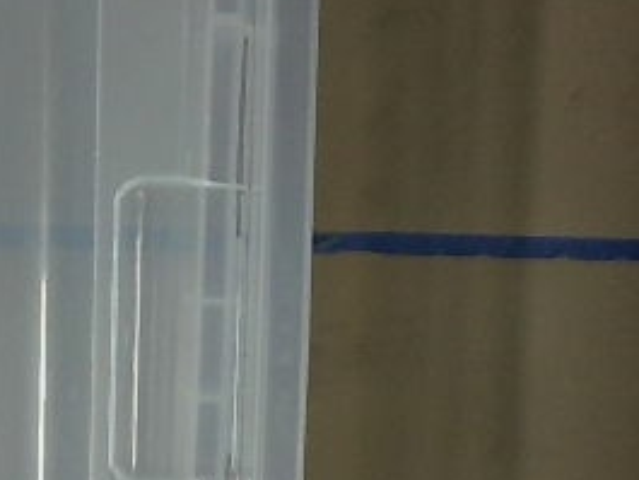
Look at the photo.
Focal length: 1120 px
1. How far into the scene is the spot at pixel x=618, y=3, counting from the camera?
501 mm.
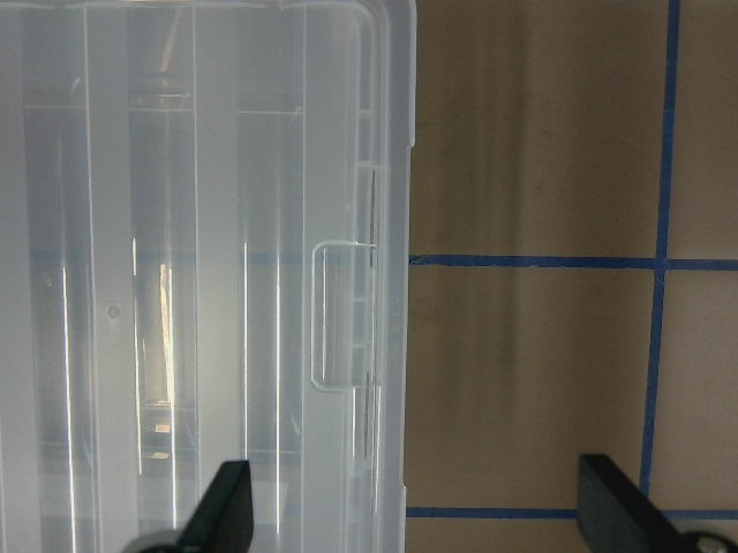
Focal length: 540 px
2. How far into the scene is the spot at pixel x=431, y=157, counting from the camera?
476 mm.
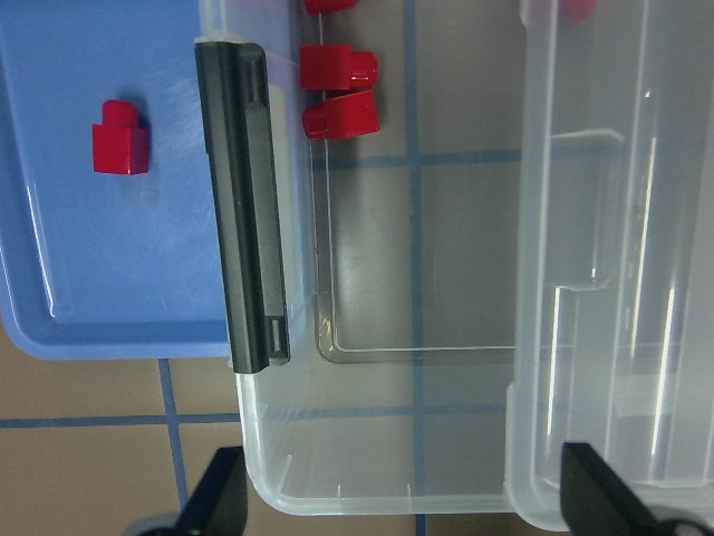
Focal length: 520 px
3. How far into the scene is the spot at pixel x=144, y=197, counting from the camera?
439 mm.
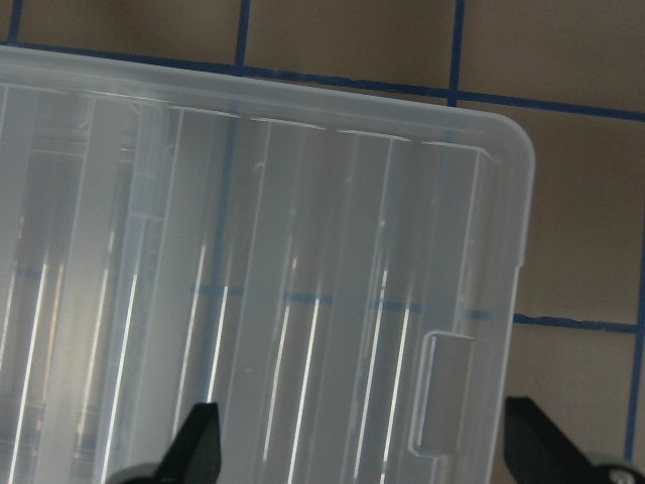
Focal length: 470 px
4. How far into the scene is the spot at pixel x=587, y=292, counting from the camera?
534 mm.
